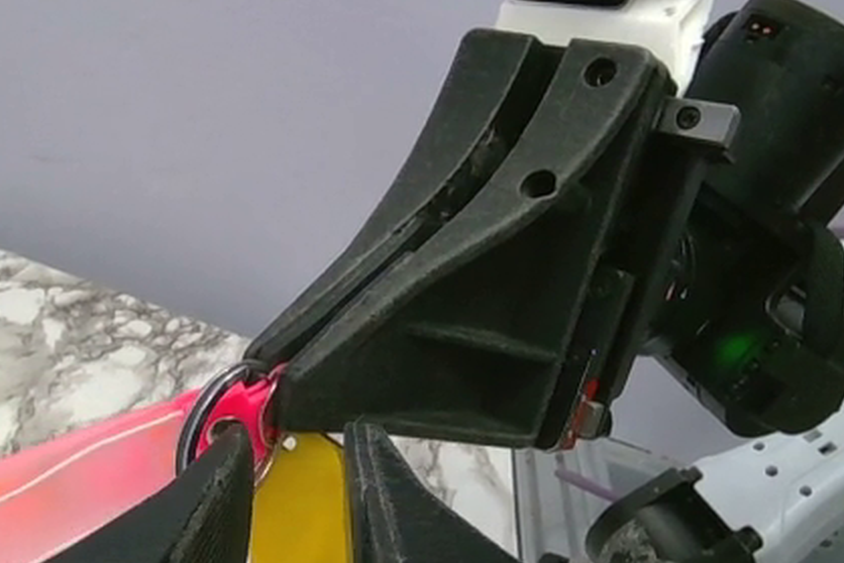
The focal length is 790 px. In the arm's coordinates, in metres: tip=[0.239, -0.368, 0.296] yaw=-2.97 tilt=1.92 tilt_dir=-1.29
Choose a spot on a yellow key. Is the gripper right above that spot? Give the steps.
Yellow key: pixel (299, 505)
Spot straight below the gripper: below the picture
Gap right in the picture ≈ 0.007 m
Gap up in the picture ≈ 0.009 m
Picture right, in the arm's axes = (cos(yaw), sin(yaw)) = (cos(-2.97), sin(-2.97)) = (-0.985, -0.171)
Picture up, in the arm's axes = (-sin(yaw), cos(yaw)) = (0.171, -0.985)
Move = gap right × picture right + gap up × picture up = 0.007 × (-0.985, -0.171) + 0.009 × (0.171, -0.985) = (-0.005, -0.010) m
Target = tip + move = (0.239, -0.368) + (-0.005, -0.010) = (0.234, -0.378) m
Distance to move = √((-0.005)² + (-0.010)²) = 0.011 m
Lined up (within 0.02 m)? 0.011 < 0.02, so yes
